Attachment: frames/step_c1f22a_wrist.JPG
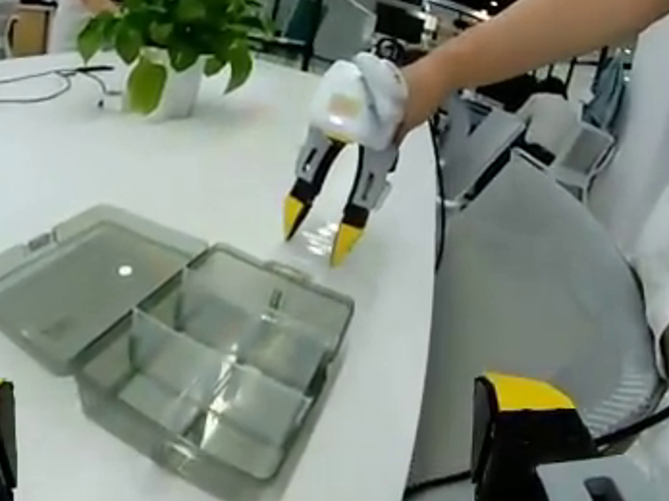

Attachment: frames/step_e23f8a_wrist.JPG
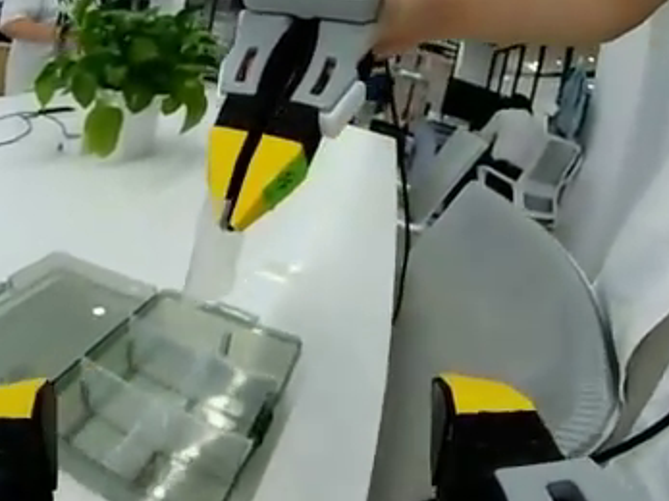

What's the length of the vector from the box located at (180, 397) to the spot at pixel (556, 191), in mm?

2539

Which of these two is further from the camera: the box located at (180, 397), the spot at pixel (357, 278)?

spot at pixel (357, 278)

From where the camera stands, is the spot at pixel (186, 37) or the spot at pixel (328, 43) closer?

spot at pixel (328, 43)

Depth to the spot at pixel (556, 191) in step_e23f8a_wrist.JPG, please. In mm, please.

2255

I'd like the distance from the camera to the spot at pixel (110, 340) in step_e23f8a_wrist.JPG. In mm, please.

234

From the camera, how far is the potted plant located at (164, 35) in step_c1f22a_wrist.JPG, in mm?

544

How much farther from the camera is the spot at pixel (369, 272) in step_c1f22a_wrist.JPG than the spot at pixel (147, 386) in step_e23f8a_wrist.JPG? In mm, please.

171

